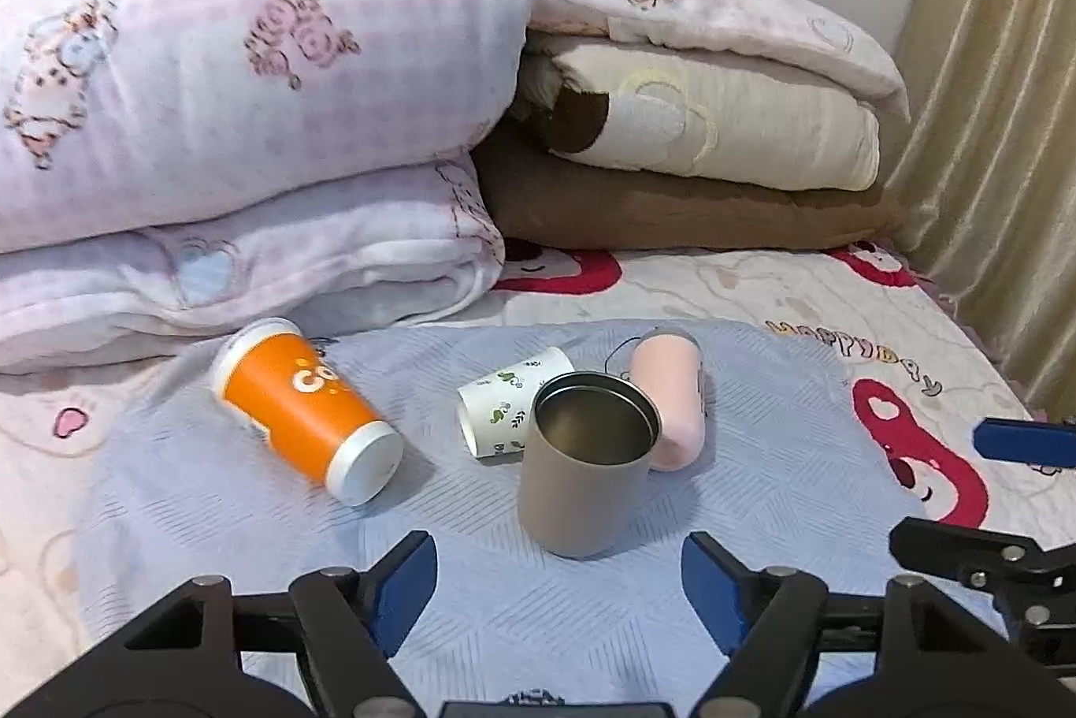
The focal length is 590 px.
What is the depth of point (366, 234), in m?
0.467
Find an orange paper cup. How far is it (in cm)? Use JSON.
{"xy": [276, 383], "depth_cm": 36.1}
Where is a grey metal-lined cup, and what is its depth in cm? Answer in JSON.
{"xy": [591, 440], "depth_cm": 35.6}
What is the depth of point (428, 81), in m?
0.399
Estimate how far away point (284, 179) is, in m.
0.418
